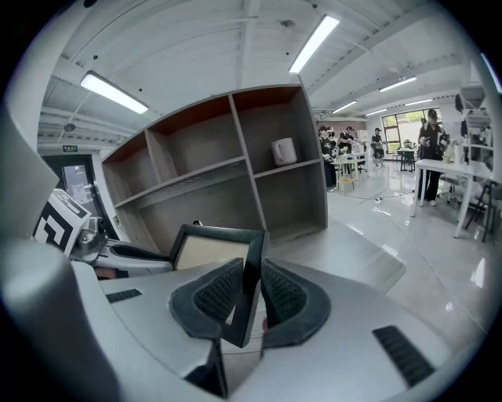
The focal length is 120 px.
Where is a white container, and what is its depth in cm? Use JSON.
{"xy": [283, 149], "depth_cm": 38.5}
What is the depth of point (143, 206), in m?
0.47
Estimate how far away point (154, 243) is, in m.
0.53
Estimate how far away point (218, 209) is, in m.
0.52
